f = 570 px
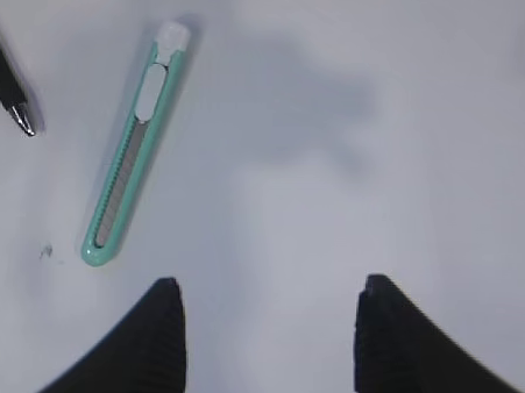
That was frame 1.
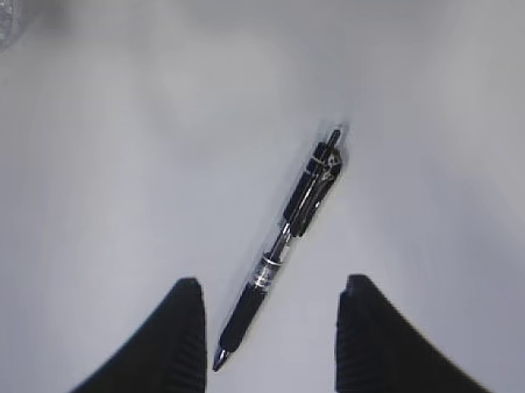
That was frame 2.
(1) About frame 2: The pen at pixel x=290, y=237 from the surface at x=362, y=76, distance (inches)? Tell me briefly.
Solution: It comes to 3.5 inches.
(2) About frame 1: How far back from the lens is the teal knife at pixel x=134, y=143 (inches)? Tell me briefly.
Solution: 11.1 inches, roughly.
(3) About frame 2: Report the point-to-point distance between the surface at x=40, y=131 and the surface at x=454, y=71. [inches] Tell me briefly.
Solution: Roughly 9.0 inches.
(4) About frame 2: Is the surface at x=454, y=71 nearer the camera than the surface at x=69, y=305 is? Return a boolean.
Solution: True
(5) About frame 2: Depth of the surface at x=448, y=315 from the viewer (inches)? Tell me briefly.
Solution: Approximately 11.2 inches.
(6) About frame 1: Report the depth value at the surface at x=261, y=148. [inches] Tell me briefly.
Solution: I'd say 11.3 inches.
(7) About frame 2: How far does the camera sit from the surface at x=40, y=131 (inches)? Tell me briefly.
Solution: Depth: 13.1 inches.
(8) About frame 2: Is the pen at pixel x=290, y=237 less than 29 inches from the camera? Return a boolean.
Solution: True
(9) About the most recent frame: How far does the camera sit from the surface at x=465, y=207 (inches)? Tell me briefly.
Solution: Close to 10.7 inches.
